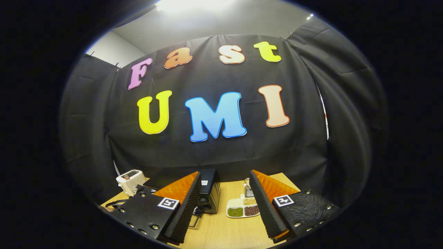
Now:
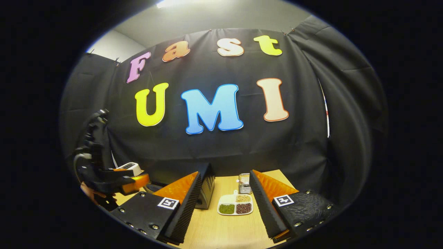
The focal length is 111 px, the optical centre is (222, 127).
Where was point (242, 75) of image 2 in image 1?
[244, 82]
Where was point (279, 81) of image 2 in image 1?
[279, 88]
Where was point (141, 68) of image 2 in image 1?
[143, 75]
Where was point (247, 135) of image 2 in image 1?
[250, 141]
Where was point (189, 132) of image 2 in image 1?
[194, 139]
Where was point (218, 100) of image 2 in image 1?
[222, 108]
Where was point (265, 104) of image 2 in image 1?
[267, 111]
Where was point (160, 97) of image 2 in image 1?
[163, 105]
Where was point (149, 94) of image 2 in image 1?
[152, 101]
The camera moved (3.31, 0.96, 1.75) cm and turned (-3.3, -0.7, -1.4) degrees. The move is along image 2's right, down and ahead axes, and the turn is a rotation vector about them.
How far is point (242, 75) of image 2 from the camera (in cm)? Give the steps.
Same point in image 1: (244, 82)
Lens distortion: too large to triangulate
Depth by eye ≈ 60.7 cm
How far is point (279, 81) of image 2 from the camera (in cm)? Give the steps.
Same point in image 1: (279, 88)
Lens distortion: too large to triangulate
Depth by eye ≈ 59.7 cm
